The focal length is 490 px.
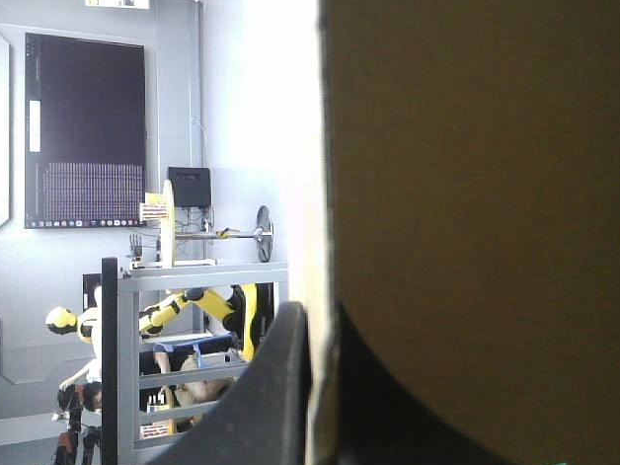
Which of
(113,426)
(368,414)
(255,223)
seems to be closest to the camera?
(368,414)

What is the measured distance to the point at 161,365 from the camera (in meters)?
4.510

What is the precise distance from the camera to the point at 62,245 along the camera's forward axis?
18.073 ft

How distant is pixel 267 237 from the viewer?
13.347 ft

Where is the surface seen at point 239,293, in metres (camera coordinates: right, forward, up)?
(-0.532, 3.704, -0.461)

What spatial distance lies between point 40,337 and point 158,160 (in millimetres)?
2335

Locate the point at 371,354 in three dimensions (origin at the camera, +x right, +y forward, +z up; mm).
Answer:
(11, 91, -22)

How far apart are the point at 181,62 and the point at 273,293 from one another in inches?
146.82

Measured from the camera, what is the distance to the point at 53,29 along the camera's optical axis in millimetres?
5488

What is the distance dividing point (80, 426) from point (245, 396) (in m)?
2.739

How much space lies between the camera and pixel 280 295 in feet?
11.003

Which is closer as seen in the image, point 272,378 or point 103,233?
point 272,378

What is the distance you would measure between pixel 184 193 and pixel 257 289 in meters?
2.627

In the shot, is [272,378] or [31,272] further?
[31,272]

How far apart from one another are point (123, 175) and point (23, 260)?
1.397 m

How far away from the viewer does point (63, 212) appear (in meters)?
5.526

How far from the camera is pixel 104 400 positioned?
5.318ft

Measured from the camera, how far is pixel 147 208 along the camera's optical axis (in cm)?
347.8

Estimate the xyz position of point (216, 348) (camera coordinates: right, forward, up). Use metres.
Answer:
(-0.886, 4.705, -1.105)

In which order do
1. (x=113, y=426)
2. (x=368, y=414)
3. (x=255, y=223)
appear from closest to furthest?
(x=368, y=414)
(x=113, y=426)
(x=255, y=223)

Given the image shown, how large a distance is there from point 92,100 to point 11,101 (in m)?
0.818

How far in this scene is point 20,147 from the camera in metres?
5.378
